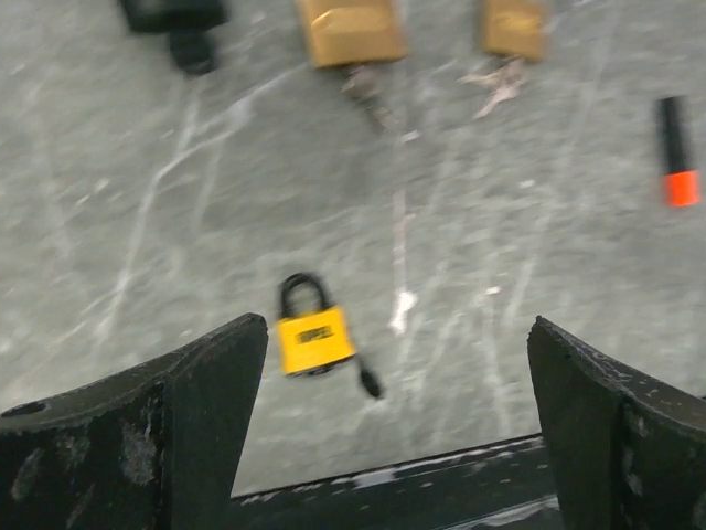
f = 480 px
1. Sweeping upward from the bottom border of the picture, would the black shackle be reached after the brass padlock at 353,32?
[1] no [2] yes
[1]
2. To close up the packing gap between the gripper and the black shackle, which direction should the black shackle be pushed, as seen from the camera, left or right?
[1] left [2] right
[2]
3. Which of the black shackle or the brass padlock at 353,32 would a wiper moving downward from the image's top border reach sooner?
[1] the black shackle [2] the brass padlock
[2]
